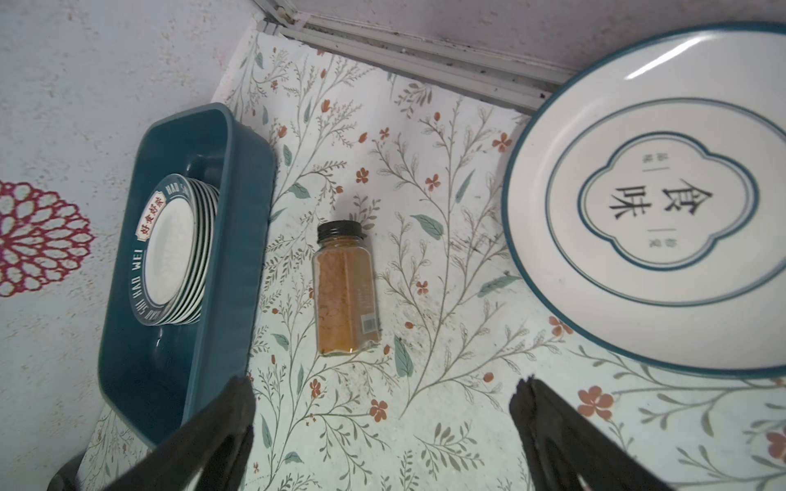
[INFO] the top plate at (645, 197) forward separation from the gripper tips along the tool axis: 3.9 inches
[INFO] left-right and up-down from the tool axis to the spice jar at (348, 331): left: 1.2 inches, down: 2.9 inches
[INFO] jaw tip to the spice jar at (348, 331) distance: 5.2 inches
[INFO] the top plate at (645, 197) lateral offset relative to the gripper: right: 6.3 inches
